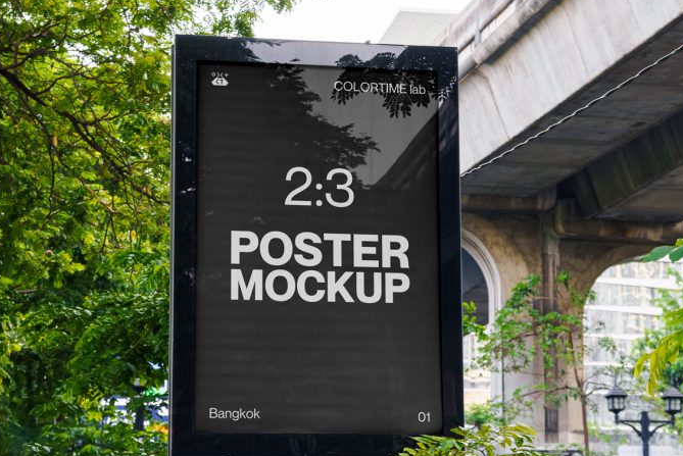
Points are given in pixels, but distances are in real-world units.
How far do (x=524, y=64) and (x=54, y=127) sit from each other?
11.9m

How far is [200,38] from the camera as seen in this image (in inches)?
217

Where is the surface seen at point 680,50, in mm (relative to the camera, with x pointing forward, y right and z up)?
(18400, 5235, 2742)

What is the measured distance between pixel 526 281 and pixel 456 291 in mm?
24861

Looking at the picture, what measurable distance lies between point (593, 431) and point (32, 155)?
46.8m

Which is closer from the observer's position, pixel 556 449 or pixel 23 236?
pixel 23 236

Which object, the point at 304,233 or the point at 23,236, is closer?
the point at 304,233

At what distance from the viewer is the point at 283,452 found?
5071 mm

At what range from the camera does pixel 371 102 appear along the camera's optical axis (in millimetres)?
5594

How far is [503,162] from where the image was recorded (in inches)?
1087

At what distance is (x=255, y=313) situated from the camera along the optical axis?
5238mm

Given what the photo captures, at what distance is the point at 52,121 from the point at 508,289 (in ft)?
68.0

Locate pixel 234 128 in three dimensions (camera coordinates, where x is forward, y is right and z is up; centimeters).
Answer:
(550, -50, 46)

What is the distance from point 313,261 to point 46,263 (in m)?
10.8

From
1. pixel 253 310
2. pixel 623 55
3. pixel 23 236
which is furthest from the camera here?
pixel 623 55

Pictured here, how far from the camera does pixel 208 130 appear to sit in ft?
18.0

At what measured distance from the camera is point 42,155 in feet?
45.1

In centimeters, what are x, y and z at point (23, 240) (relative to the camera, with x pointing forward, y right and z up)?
(1383, -372, -14)

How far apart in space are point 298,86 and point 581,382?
22101 millimetres

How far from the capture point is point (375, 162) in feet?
18.2

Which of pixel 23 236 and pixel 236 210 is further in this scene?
pixel 23 236

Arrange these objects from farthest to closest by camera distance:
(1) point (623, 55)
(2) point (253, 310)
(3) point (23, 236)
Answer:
(1) point (623, 55)
(3) point (23, 236)
(2) point (253, 310)

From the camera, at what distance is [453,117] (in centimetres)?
564
